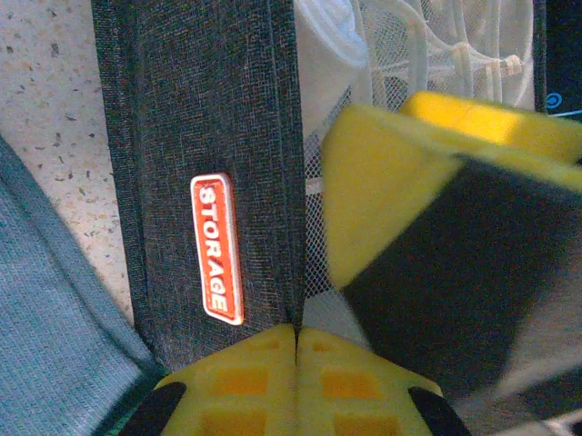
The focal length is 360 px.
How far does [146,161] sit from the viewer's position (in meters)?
0.13

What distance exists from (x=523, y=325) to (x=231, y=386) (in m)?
0.05

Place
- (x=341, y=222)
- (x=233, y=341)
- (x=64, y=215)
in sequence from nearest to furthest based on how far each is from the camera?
(x=341, y=222)
(x=233, y=341)
(x=64, y=215)

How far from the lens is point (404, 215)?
2.45 inches

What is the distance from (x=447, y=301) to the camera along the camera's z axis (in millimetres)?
61

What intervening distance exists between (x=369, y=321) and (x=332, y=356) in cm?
1.1

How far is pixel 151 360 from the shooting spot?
0.504 feet

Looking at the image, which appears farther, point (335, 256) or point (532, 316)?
point (335, 256)

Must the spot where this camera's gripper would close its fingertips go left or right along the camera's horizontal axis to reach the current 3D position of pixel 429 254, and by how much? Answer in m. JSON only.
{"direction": "right", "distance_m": 0.023}

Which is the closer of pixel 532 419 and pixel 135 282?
pixel 532 419

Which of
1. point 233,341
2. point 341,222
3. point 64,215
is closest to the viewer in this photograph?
point 341,222

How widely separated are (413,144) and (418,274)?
2.3 cm

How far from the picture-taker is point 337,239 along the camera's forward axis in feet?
0.25

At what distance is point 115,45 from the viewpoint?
0.13 meters

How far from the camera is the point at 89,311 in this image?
0.463 ft

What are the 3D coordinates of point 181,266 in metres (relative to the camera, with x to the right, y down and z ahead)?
(-0.039, 0.017, 0.125)

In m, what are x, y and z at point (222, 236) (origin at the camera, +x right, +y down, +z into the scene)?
(-0.021, 0.006, 0.107)

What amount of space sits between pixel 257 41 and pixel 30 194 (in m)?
0.10

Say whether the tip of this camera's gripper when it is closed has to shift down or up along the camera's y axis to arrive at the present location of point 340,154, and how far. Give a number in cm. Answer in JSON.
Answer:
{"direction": "up", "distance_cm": 4.8}

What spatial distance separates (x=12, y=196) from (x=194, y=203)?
0.07 metres

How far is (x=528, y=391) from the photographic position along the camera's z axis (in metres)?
0.06

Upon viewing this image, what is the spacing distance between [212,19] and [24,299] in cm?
11.4

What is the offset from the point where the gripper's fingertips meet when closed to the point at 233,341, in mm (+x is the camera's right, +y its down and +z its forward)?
(-20, 6, 21)

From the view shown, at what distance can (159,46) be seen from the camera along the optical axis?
0.379 ft

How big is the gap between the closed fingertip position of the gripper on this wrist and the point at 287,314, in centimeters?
0.9

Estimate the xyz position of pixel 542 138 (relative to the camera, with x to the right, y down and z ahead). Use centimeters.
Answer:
(8.5, -2.7, 11.8)

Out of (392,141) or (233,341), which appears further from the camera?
(233,341)
